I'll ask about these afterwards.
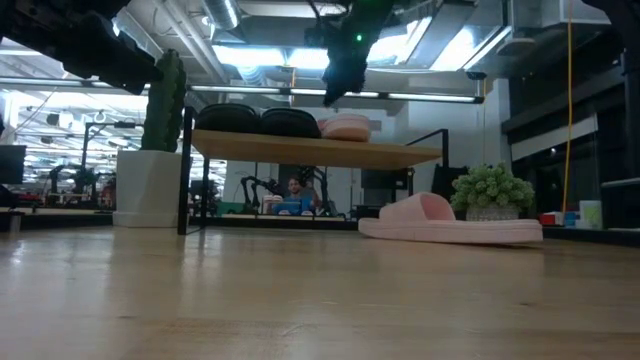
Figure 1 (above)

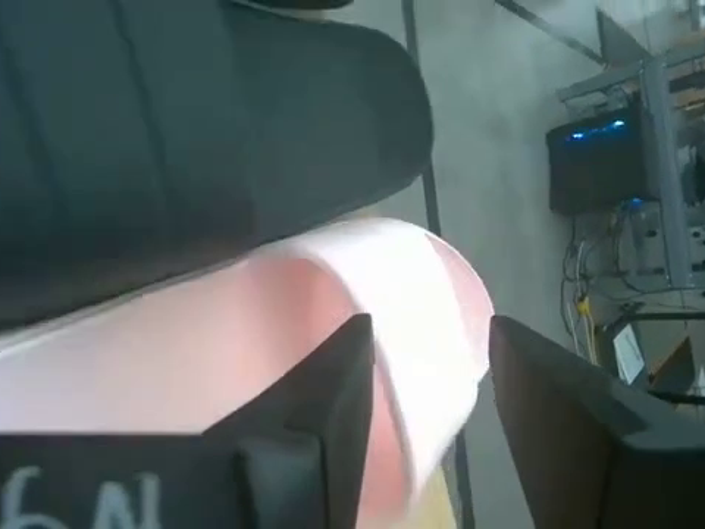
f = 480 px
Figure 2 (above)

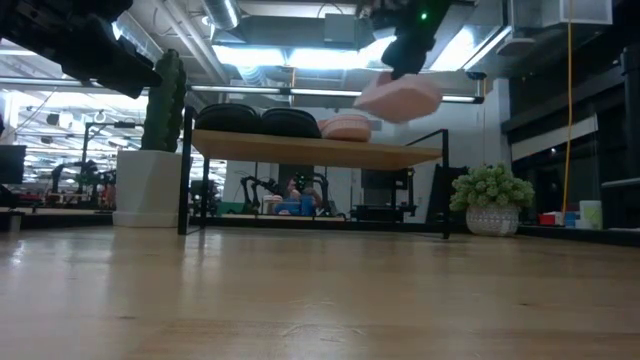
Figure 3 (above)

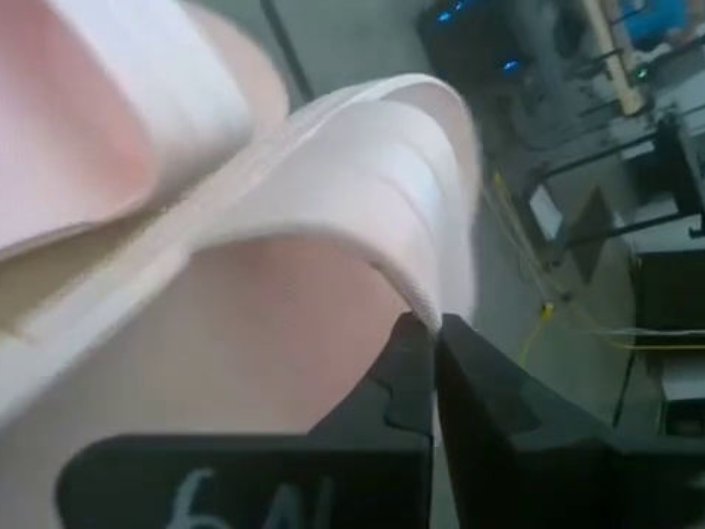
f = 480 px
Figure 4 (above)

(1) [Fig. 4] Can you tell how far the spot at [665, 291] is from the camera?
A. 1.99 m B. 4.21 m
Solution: B
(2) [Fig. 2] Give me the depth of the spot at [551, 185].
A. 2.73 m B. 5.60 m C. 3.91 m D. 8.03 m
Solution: A
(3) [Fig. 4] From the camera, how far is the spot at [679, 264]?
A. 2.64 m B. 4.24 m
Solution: B
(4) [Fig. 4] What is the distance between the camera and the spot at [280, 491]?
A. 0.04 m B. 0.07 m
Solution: A
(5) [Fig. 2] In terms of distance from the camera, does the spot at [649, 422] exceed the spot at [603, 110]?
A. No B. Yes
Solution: A
